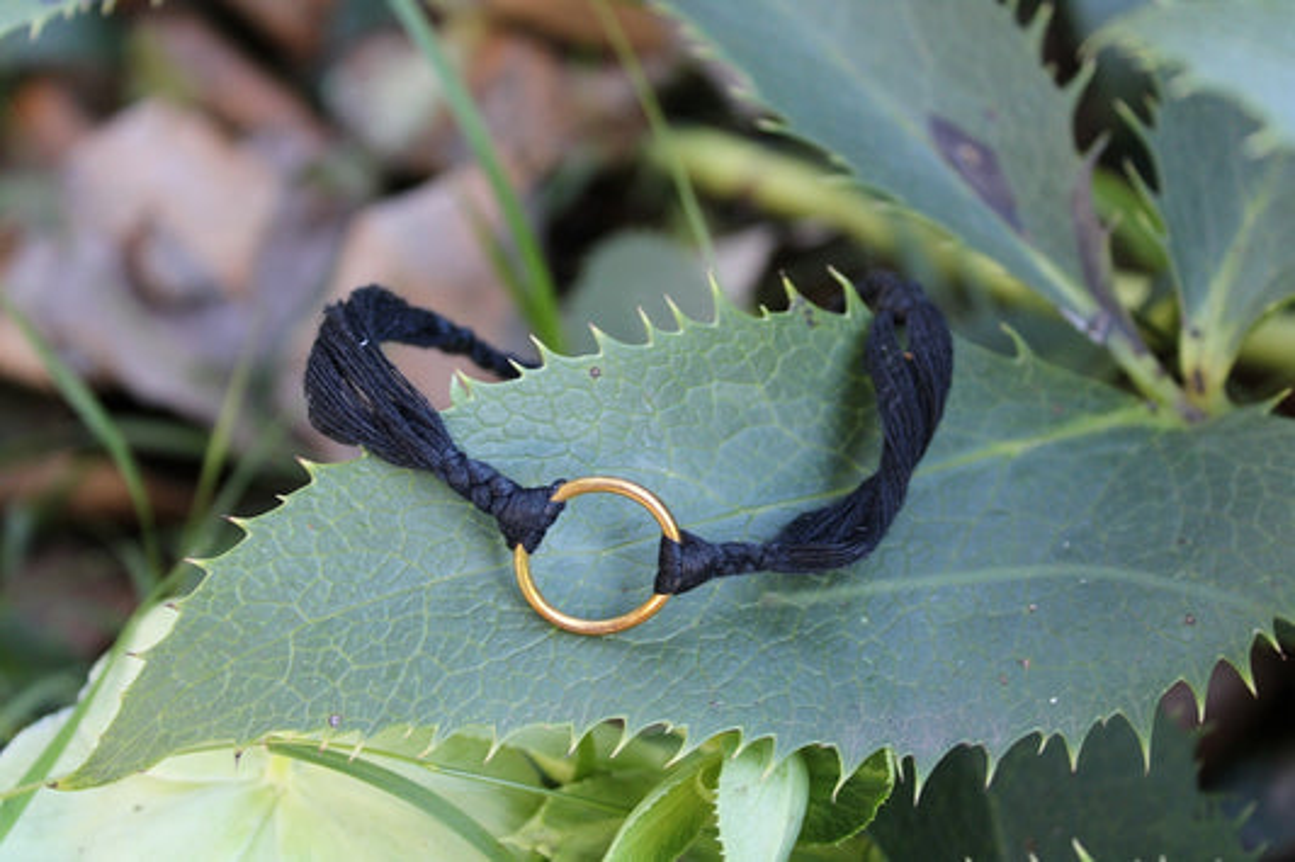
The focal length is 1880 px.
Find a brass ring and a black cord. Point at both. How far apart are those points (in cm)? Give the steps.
Brass ring: at (611, 620), depth ≈ 18.8 cm
Black cord: at (526, 515), depth ≈ 18.3 cm
Gap across the image ≈ 1.3 cm
Depth gap = 18.8 − 18.3 = 0.5 cm
Total distance = √(gap across the image² + depth gap²) = √(1.3² + 0.5²) = 1.4 cm
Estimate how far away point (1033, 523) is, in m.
0.203
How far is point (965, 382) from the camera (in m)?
0.213
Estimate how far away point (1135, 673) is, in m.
0.192
